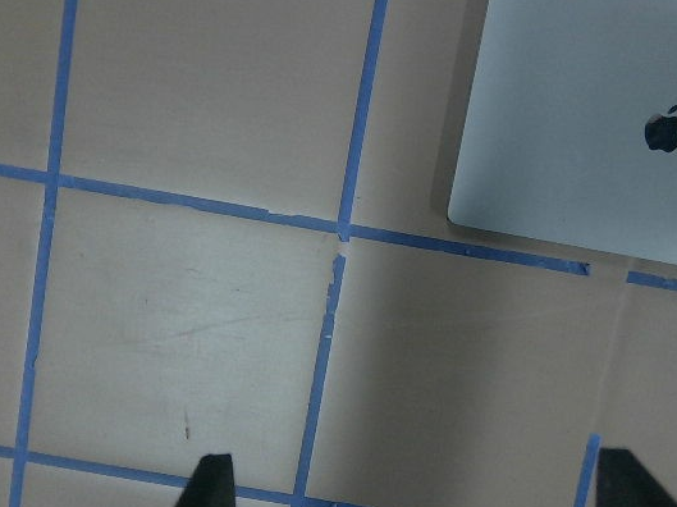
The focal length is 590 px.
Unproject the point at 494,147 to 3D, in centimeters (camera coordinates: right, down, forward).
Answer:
(12.4, -8.4, 46.2)

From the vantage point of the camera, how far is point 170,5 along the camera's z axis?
468mm

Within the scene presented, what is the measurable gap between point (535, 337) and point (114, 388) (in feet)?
1.168

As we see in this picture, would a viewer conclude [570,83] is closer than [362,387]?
Yes

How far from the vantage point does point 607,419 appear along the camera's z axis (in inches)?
19.37

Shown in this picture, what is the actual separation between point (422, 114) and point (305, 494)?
1.102 feet

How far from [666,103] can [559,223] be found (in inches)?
4.88

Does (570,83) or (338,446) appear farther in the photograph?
(338,446)

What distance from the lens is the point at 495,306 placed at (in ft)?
1.589

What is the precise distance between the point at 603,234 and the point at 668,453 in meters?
0.200

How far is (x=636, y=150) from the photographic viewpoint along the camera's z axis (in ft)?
1.497

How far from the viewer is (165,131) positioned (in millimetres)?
480

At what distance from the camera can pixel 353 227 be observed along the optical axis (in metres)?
0.483

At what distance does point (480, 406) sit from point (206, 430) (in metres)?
0.233

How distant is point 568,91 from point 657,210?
0.391ft

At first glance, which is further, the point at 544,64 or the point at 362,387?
the point at 362,387

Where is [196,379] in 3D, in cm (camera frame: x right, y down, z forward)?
(-11.9, 10.6, 50.5)

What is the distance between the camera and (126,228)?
0.492 metres

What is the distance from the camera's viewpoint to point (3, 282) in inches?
19.81

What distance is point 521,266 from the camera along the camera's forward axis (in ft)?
1.572

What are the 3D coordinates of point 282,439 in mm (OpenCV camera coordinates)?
(-48, 158, 509)
